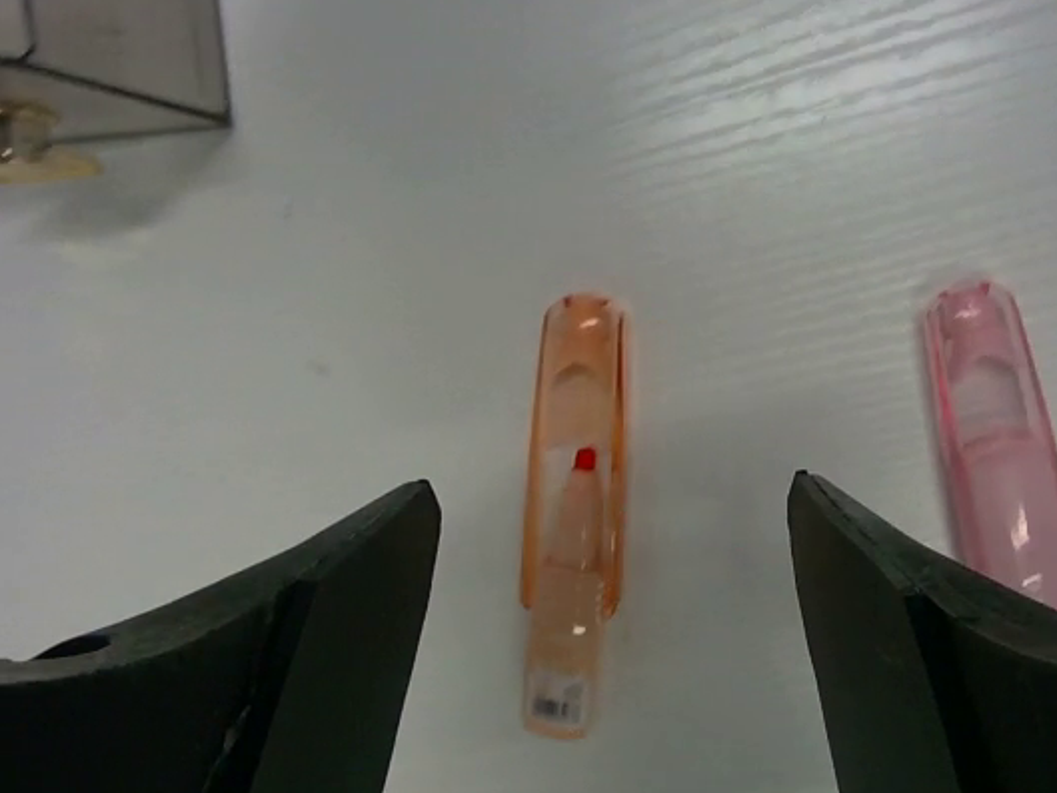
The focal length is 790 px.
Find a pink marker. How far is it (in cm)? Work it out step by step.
Location: (1006, 482)
Edges: (943, 468), (1054, 440)
Apparent size = √((1054 - 943)² + (468 - 440)²) = 114 px
Physical size ≈ 2.6 cm
Distance from the camera = focal length × physical size / apparent size = 790 × 2.6 / 114 = 18.0 cm
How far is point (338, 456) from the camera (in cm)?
22.3
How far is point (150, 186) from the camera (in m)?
0.220
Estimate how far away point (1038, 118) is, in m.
0.187
